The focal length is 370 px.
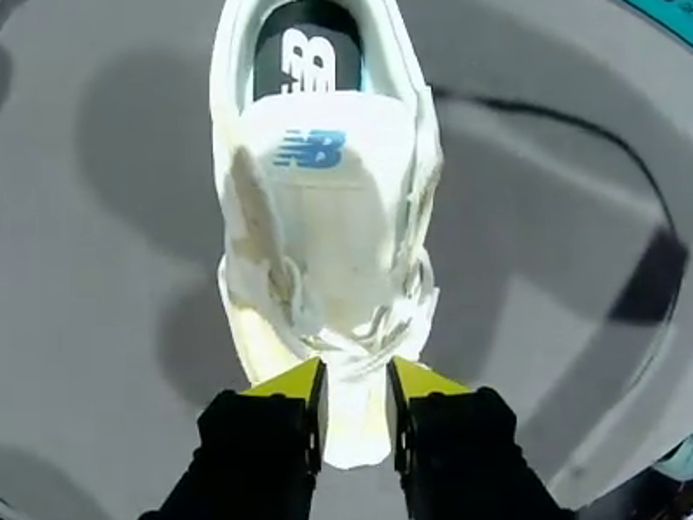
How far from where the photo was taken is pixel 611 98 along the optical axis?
250 mm

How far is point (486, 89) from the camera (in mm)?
230

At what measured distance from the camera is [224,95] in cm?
12.7

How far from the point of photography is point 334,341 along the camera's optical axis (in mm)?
135

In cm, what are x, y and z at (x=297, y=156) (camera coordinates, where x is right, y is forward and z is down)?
(-1.6, 11.8, -3.4)

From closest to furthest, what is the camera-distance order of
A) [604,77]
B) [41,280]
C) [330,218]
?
[330,218]
[41,280]
[604,77]

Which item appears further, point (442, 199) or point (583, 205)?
point (583, 205)

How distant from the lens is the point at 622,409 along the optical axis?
1.010ft

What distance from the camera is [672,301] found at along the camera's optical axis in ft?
0.987

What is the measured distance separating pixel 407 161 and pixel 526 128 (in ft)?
0.592

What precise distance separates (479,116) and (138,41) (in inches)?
9.50

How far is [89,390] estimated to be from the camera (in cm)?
21.6

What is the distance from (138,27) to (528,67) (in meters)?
0.287

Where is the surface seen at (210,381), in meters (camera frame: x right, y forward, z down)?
(-0.091, 0.229, 0.083)

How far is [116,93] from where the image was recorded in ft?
0.626

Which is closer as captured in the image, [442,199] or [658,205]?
[442,199]

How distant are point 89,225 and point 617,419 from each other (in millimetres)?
526
